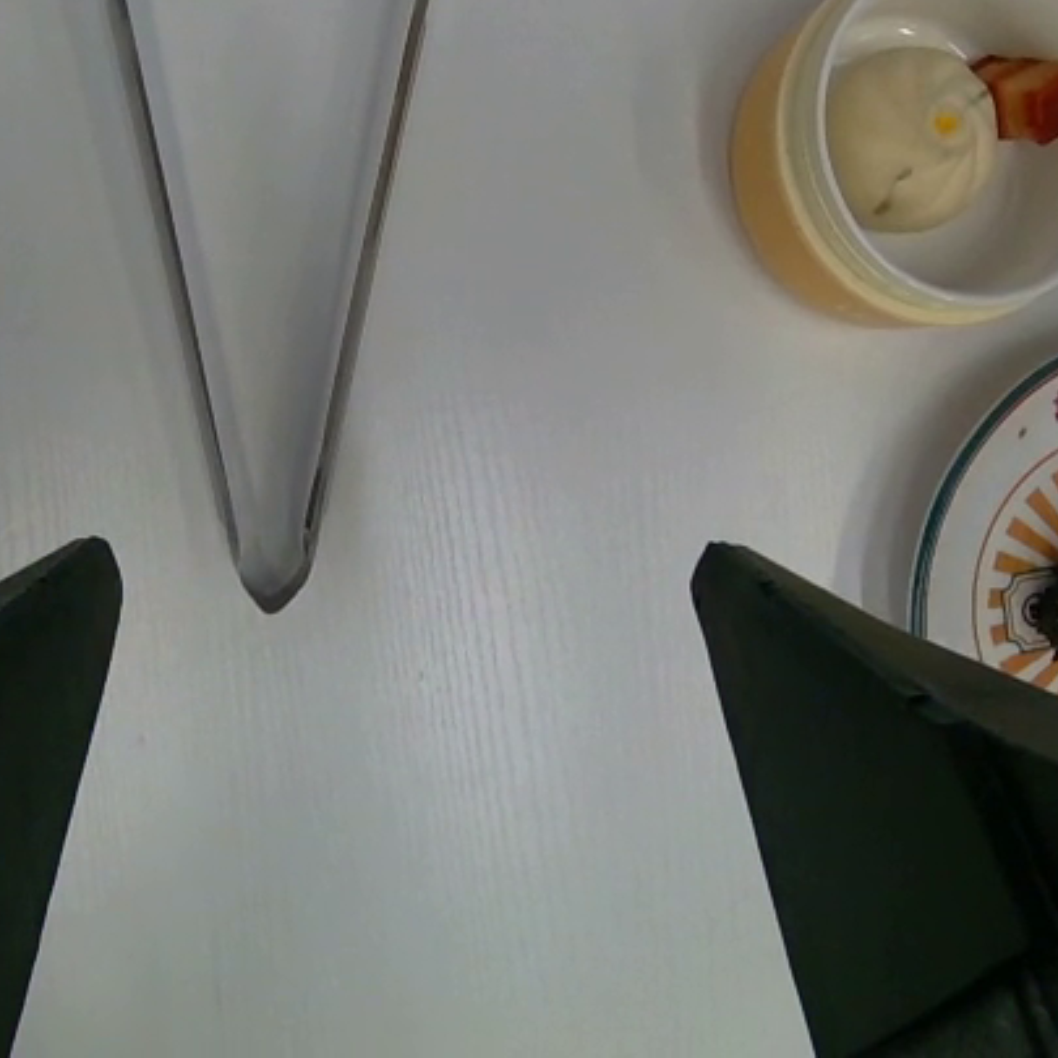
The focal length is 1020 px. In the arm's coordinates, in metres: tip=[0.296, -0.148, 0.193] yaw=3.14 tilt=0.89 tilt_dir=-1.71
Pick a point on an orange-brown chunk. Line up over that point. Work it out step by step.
Orange-brown chunk: at (1035, 92)
Spot straight below the gripper: (327, 505)
Offset right in the image ≈ 0.217 m
Offset up in the image ≈ 0.132 m
Image right, in the arm's axes = (cos(yaw), sin(yaw)) = (cos(3.14), sin(3.14)) = (-1.000, 0.002)
Image up, in the arm's axes = (-sin(yaw), cos(yaw)) = (-0.002, -1.000)
Move = offset right × image right + offset up × image up = 0.217 × (-1.000, 0.002) + 0.132 × (-0.002, -1.000) = (-0.217, -0.132) m
Goal = tip + move = (0.296, -0.148) + (-0.217, -0.132) = (0.079, -0.280) m
Length of the move = √((-0.217)² + (-0.132)²) = 0.254 m
Lined up to begin with (within 0.02 m)? 0.254 ≥ 0.02, so no
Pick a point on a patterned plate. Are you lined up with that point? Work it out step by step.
Patterned plate: at (1025, 495)
Spot straight below the gripper: (327, 505)
Offset right in the image ≈ 0.250 m
Offset up in the image ≈ 0.003 m
Image right, in the arm's axes = (cos(yaw), sin(yaw)) = (cos(3.14), sin(3.14)) = (-1.000, 0.002)
Image up, in the arm's axes = (-sin(yaw), cos(yaw)) = (-0.002, -1.000)
Move = offset right × image right + offset up × image up = 0.250 × (-1.000, 0.002) + 0.003 × (-0.002, -1.000) = (-0.250, -0.003) m
Goal = tip + move = (0.296, -0.148) + (-0.250, -0.003) = (0.046, -0.151) m
Length of the move = √((-0.250)² + (-0.003)²) = 0.250 m
Lined up (within 0.02 m)? 0.250 ≥ 0.02, so no
